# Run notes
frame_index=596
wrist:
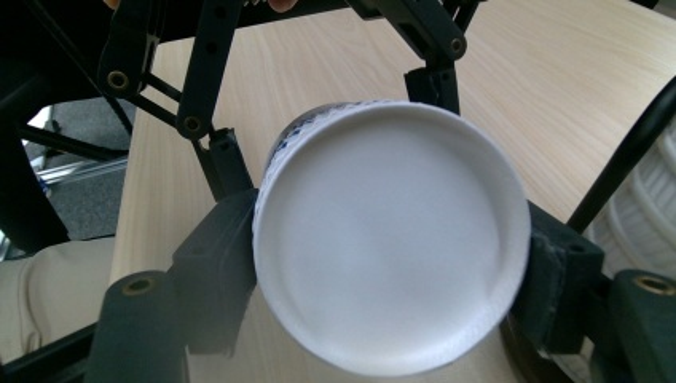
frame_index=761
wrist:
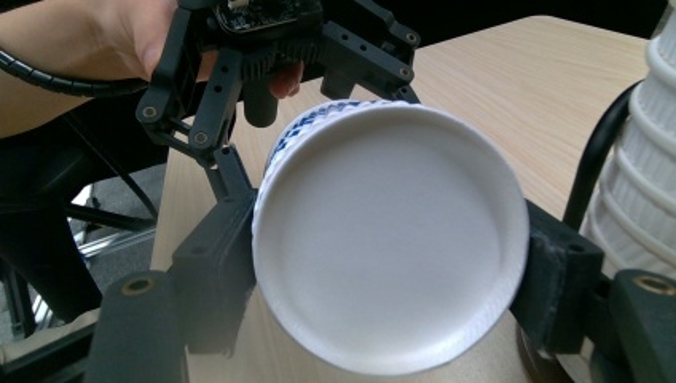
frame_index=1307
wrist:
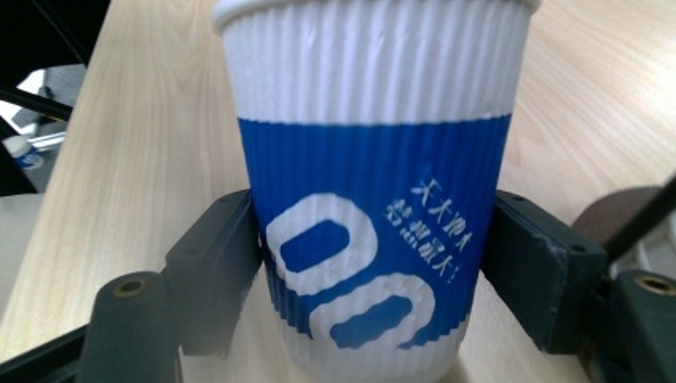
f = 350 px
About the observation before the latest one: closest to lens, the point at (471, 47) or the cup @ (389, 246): The cup @ (389, 246).
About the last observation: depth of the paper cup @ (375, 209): 0.058 m.
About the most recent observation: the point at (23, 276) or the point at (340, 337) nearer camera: The point at (340, 337).
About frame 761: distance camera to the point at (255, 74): 0.160 m.
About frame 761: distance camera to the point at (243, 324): 0.221 m.
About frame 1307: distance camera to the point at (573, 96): 0.204 m.
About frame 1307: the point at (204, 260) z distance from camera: 0.063 m.
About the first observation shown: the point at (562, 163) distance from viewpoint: 0.259 m.
